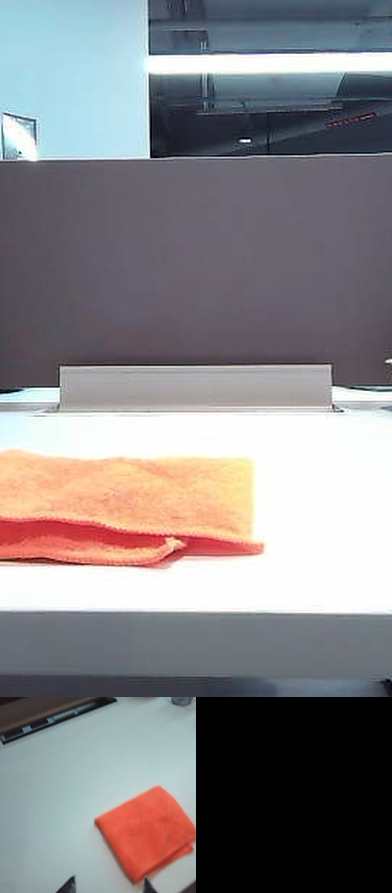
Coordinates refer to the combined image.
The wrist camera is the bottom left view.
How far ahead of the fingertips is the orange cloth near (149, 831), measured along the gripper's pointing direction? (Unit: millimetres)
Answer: ~239 mm.
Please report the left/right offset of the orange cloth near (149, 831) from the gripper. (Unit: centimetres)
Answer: Right: 4.6 cm.
